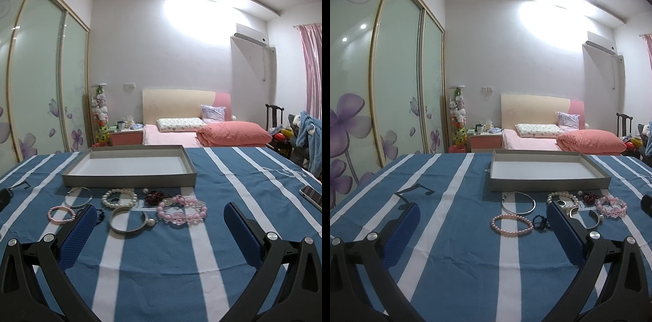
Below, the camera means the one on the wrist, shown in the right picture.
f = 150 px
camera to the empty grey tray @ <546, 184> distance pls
It's roughly 32.2 cm from the lens.
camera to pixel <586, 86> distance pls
It's roughly 210.5 cm from the lens.
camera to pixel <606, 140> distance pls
It's roughly 119.2 cm from the lens.
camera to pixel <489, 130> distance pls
It's roughly 222.2 cm from the lens.
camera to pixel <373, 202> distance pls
It's roughly 27.5 cm from the lens.
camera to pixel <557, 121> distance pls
It's roughly 227.6 cm from the lens.
